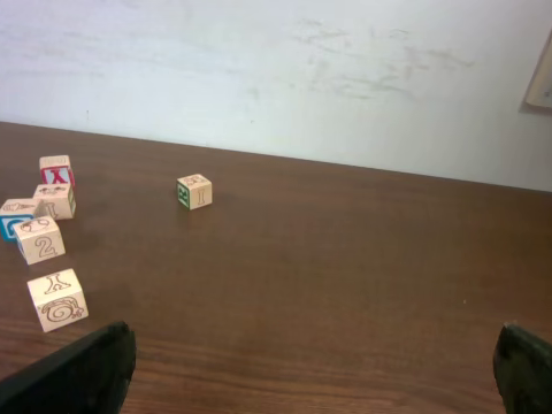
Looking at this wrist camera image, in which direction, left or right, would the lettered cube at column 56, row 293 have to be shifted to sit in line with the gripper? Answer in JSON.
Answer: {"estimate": "right"}
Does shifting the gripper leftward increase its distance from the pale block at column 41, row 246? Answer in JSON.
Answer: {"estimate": false}
